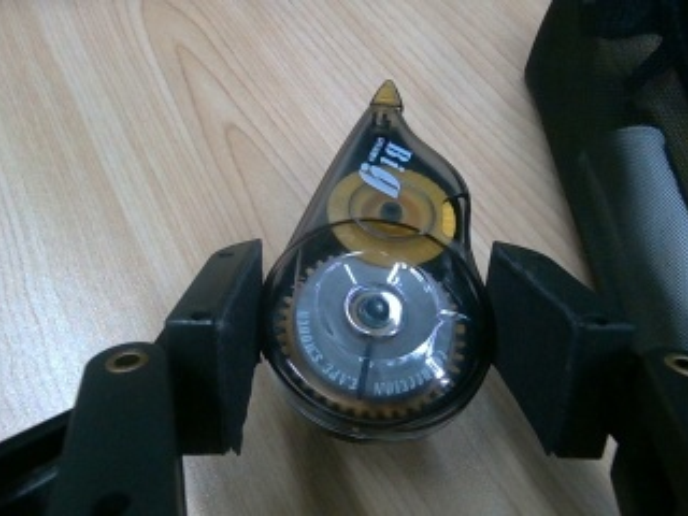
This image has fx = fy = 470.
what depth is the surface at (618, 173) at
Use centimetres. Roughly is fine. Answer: ~15 cm
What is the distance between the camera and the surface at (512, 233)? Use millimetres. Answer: ~164 mm
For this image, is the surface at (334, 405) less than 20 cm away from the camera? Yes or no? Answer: yes
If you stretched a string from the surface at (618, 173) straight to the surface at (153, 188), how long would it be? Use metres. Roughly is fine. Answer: ~0.15 m
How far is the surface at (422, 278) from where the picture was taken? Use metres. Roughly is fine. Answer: ~0.09 m
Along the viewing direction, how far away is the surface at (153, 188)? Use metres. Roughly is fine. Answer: ~0.16 m
